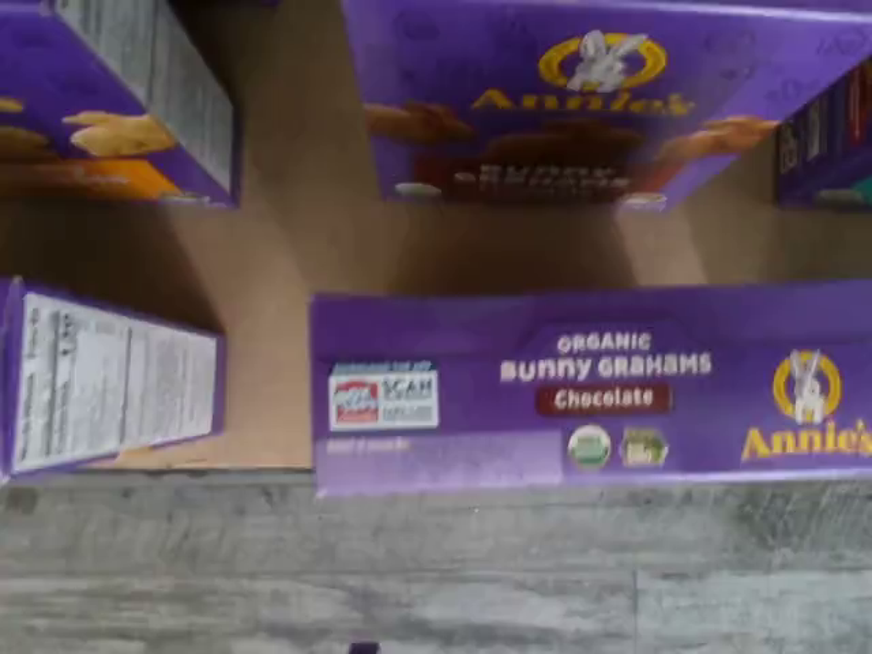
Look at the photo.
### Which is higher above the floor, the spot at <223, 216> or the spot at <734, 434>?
the spot at <734, 434>

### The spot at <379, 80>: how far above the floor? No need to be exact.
approximately 0.23 metres

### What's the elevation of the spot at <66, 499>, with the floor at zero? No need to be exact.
approximately 0.00 metres

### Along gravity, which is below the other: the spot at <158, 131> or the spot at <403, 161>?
the spot at <403, 161>

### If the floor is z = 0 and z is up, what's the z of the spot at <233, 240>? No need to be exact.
approximately 0.07 metres

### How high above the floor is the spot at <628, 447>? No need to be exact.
approximately 0.27 metres

